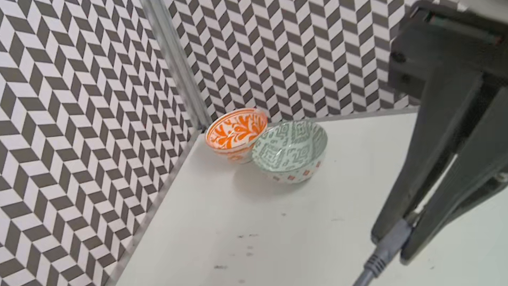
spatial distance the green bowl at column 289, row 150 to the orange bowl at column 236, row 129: 4.5 in
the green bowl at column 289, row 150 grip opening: 4.3 in
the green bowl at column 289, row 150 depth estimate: 22.9 in
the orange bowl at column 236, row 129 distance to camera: 25.6 in
